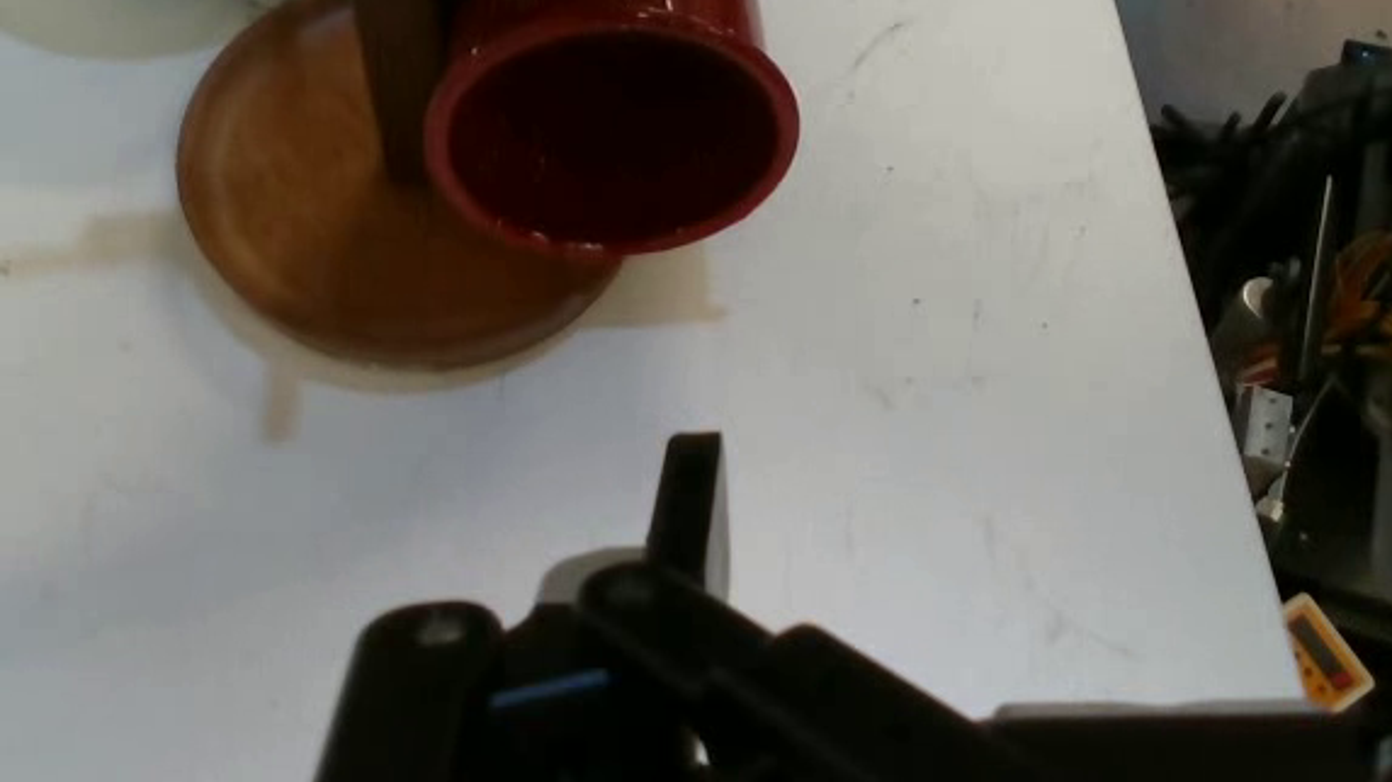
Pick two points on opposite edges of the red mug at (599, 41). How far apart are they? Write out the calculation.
Physical size ≈ 7.9 cm
Opposite edges: (452, 38), (761, 46)
Size in the image = √((761 - 452)² + (46 - 38)²) = 309 px
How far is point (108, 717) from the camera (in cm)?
38.6
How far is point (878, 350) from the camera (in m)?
0.465
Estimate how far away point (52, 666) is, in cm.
39.1
